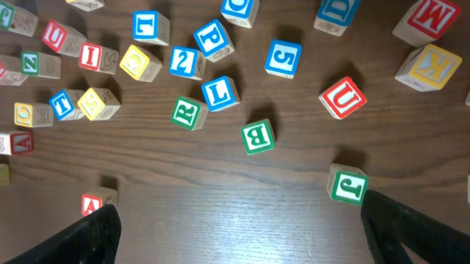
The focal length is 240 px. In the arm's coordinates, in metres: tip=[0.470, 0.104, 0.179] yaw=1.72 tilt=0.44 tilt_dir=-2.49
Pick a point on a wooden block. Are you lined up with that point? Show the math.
Wooden block: at (348, 180)
Where the gripper would land: (269, 154)
Error right in the image ≈ 0.079 m
Error up in the image ≈ -0.018 m
Image right, in the arm's axes = (cos(yaw), sin(yaw)) = (cos(1.72), sin(1.72)) = (-0.149, 0.989)
Image up, in the arm's axes = (-sin(yaw), cos(yaw)) = (-0.989, -0.149)
Move = error right × image right + error up × image up = 0.079 × (-0.149, 0.989) + (-0.018) × (-0.989, -0.149) = (0.006, 0.081) m
Target = tip + move = (0.470, 0.104) + (0.006, 0.081) = (0.476, 0.185) m
Distance to move = √(0.006² + 0.081²) = 0.081 m
Lined up (within 0.02 m)? 0.081 ≥ 0.02, so no
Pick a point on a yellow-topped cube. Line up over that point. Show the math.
Yellow-topped cube: at (141, 64)
Where the gripper would land: (269, 154)
Error right in the image ≈ -0.141 m
Error up in the image ≈ 0.100 m
Image right, in the arm's axes = (cos(yaw), sin(yaw)) = (cos(1.72), sin(1.72)) = (-0.149, 0.989)
Image up, in the arm's axes = (-sin(yaw), cos(yaw)) = (-0.989, -0.149)
Move = error right × image right + error up × image up = -0.141 × (-0.149, 0.989) + 0.100 × (-0.989, -0.149) = (-0.078, -0.154) m
Target = tip + move = (0.470, 0.104) + (-0.078, -0.154) = (0.392, -0.050) m
Distance to move = √((-0.078)² + (-0.154)²) = 0.173 m
Lined up already (within 0.02 m)? 0.173 ≥ 0.02, so no
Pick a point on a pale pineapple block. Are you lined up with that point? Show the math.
Pale pineapple block: at (98, 103)
Where the gripper would land: (269, 154)
Error right in the image ≈ -0.202 m
Error up in the image ≈ 0.059 m
Image right, in the arm's axes = (cos(yaw), sin(yaw)) = (cos(1.72), sin(1.72)) = (-0.149, 0.989)
Image up, in the arm's axes = (-sin(yaw), cos(yaw)) = (-0.989, -0.149)
Move = error right × image right + error up × image up = -0.202 × (-0.149, 0.989) + 0.059 × (-0.989, -0.149) = (-0.028, -0.209) m
Target = tip + move = (0.470, 0.104) + (-0.028, -0.209) = (0.442, -0.105) m
Distance to move = √((-0.028)² + (-0.209)²) = 0.211 m
Lined up (within 0.02 m)? 0.211 ≥ 0.02, so no
